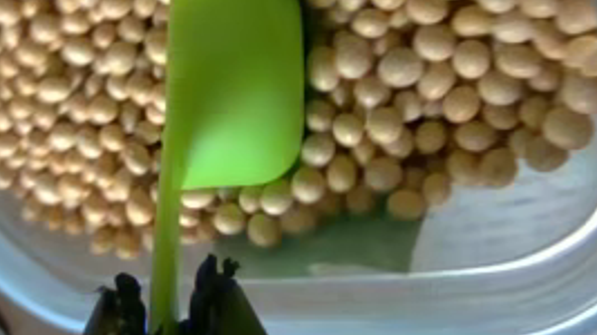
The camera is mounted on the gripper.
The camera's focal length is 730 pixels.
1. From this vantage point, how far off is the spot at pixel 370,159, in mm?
About 142 mm
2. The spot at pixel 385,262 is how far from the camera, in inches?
About 5.3 in
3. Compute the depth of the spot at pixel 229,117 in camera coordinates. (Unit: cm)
About 12.2 cm
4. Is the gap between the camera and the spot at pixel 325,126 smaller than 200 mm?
Yes
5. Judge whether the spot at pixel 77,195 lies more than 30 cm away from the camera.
No
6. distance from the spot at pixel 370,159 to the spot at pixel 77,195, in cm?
About 7.0 cm
